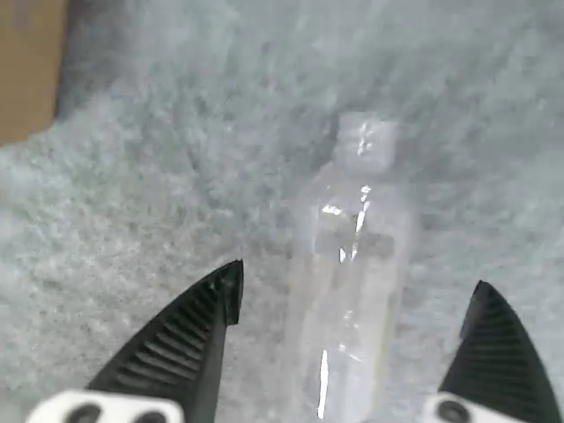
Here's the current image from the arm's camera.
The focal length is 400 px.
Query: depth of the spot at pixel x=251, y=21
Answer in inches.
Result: 5.2
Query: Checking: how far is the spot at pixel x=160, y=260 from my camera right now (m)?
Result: 0.163
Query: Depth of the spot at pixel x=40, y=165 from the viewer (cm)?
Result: 14.8
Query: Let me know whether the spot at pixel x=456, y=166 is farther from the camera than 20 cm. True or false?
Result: False.
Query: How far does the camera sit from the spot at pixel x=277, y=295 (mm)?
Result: 171
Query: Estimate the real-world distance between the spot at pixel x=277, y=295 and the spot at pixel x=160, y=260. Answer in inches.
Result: 2.0
